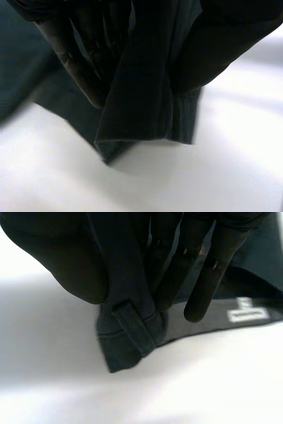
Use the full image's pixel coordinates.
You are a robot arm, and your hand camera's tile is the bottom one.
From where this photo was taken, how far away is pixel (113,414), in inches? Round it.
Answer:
8 in
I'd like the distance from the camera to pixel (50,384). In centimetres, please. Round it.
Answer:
19 cm
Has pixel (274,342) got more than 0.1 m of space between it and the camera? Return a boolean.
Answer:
true
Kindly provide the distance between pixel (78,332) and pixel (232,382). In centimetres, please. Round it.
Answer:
21 cm
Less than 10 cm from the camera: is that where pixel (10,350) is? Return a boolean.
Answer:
false
